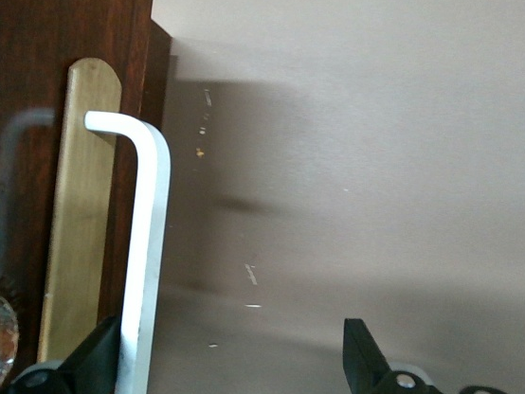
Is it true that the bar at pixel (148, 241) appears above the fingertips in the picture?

Yes.

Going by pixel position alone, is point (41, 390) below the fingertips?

Yes.

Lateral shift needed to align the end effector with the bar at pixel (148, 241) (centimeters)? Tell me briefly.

3.2 centimetres left, more or less.

